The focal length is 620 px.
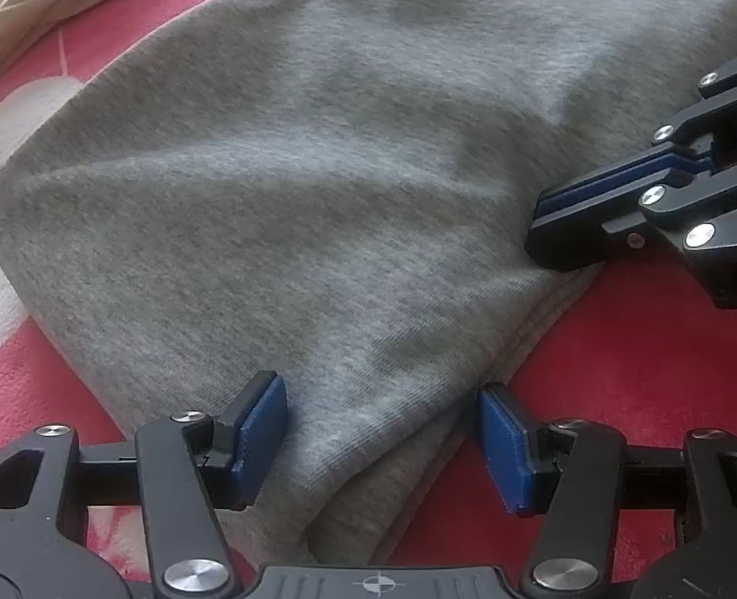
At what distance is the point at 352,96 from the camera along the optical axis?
213 mm

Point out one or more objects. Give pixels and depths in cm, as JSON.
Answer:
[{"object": "grey knit garment", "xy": [362, 132], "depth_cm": 20.5}, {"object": "red floral bedspread", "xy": [670, 391], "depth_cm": 15.3}]

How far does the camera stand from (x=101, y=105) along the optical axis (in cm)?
21.7

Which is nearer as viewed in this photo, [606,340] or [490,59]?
[606,340]

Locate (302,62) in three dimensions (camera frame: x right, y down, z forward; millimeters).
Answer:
(-26, -91, 229)

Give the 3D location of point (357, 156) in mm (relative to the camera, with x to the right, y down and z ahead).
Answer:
(-4, -46, 197)

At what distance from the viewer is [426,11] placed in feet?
0.768

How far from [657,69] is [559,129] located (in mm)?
41

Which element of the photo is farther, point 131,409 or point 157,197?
point 157,197

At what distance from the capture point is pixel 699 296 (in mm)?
164

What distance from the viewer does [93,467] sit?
93mm

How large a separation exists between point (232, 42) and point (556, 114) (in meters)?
0.133

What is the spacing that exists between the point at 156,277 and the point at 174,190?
3.2 centimetres

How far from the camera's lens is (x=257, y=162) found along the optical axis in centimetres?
19.9

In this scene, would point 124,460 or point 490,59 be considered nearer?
point 124,460

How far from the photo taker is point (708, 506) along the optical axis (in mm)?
73

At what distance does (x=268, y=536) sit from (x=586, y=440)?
75 millimetres

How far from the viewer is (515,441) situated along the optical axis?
11.6 centimetres
